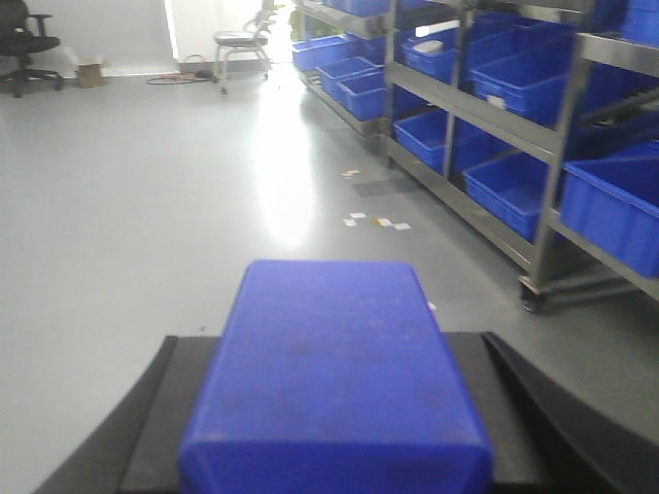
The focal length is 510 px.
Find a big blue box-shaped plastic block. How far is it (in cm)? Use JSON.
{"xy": [333, 393], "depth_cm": 8.1}
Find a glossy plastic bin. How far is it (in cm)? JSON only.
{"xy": [612, 195], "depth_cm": 130.4}
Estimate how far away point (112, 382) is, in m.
1.482
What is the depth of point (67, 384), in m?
1.468
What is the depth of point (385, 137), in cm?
282.0
